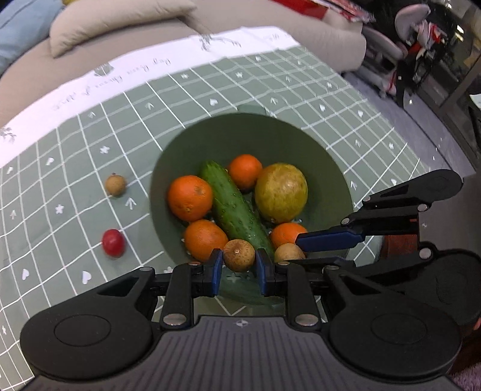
To keep the loose longan at (115,185) from colliding with the cucumber, which sideways direction in the image should it not be moved, left or right? Answer: right
If this photo were printed on thin paper and viewed from the back against a light, which side would the loose longan at (115,185) be on, right or left? Answer: right
If the small brown longan at (238,255) were moved halfway toward the red cherry tomato at (113,243), would it then be left of the red cherry tomato at (113,243) in the camera's view? Answer: no
Which direction, left or right from the camera's perspective, does the red cherry tomato at (113,243) travel if someone pushes it directly toward the cucumber? Answer: right
